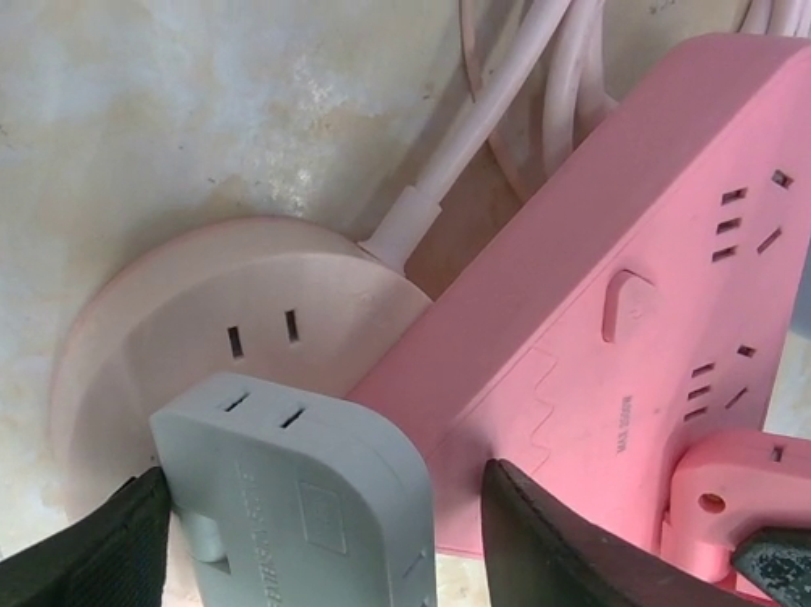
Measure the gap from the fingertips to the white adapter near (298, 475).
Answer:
3.5 cm, roughly.
